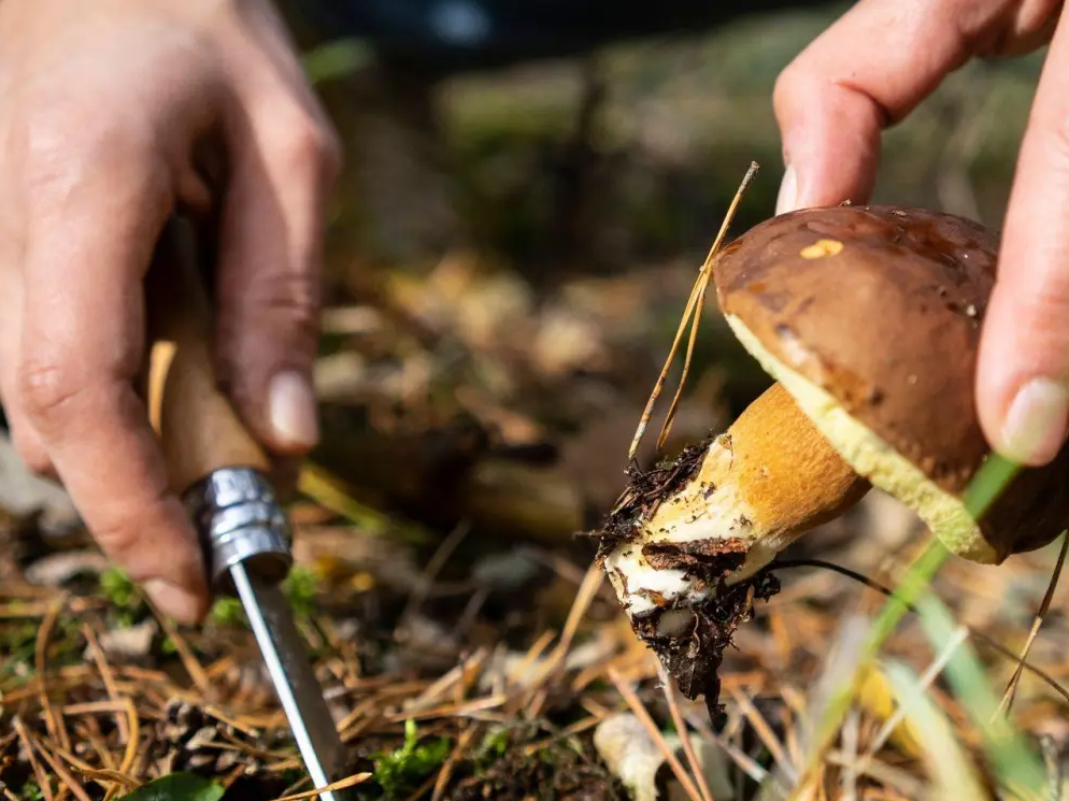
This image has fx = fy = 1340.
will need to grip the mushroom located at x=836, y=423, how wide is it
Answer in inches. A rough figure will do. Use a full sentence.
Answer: The physical width of the mushroom located at x=836, y=423 comes out to 3 in.
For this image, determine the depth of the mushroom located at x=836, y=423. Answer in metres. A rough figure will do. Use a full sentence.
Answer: Along the camera's viewing axis, the mushroom located at x=836, y=423 is 0.22 m out.
